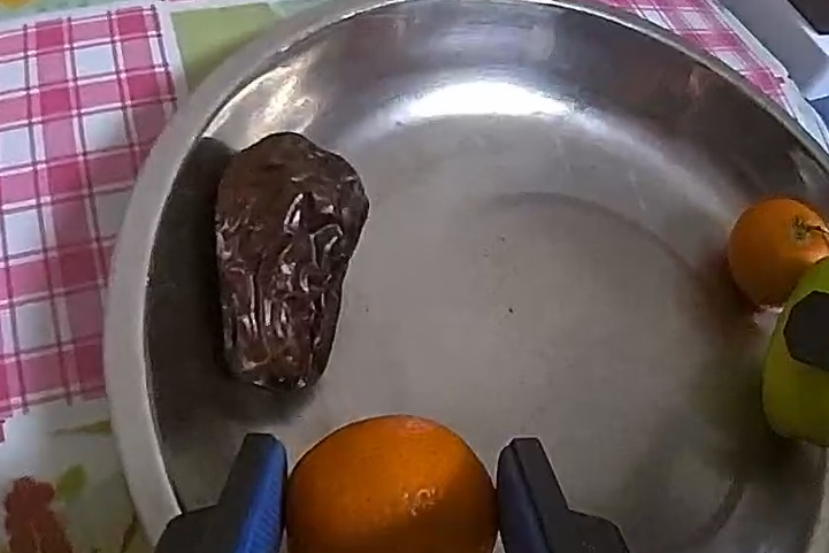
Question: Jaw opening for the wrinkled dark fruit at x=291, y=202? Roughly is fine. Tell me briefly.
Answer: Around 1 in across.

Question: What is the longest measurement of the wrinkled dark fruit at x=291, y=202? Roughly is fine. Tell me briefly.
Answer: It's 2 in long.

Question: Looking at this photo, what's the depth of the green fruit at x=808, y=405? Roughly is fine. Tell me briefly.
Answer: The camera is 6 in from the green fruit at x=808, y=405.

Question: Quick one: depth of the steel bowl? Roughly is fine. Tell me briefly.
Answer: I'd estimate 8 in.

